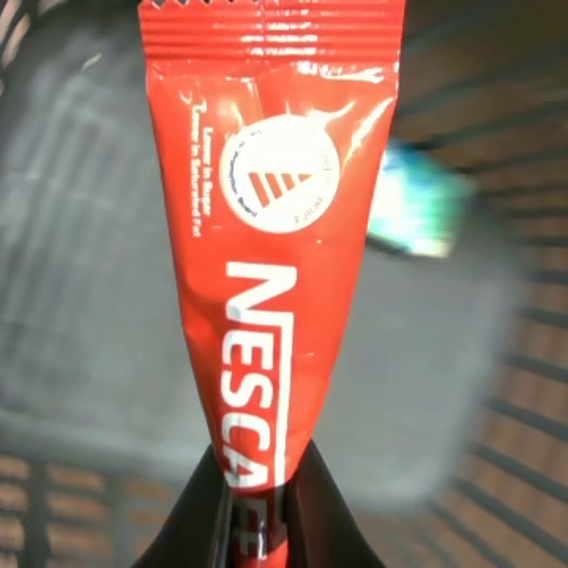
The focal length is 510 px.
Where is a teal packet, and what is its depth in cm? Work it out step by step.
Pixel: (418, 199)
Edge pixels: (403, 251), (430, 162)
Apparent size = √((430 − 403)² + (251 − 162)²) = 93 px
Physical size ≈ 5.5 cm
Depth = focal length × physical size / apparent size = 510 × 5.5 / 93 = 30.2 cm
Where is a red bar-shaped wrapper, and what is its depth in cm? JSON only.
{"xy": [272, 70], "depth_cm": 5.7}
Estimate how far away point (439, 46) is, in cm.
20.8
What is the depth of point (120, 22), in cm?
24.6
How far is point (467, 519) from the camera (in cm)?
35.1
